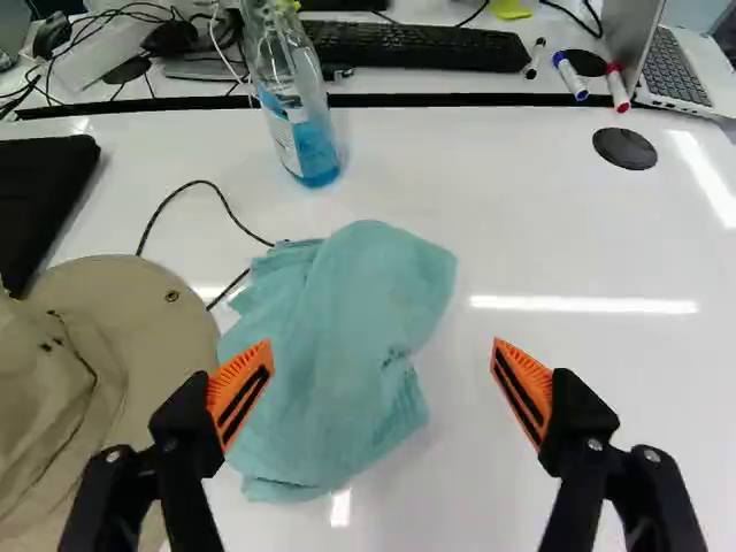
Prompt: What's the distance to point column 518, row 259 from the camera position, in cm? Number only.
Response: 30.5

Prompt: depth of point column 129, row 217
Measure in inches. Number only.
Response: 13.3

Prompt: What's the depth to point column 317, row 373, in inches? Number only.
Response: 8.8

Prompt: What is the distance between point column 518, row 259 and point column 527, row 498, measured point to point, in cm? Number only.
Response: 22.0

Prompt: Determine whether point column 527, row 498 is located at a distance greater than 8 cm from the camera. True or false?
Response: True

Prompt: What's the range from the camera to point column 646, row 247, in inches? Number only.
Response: 12.3

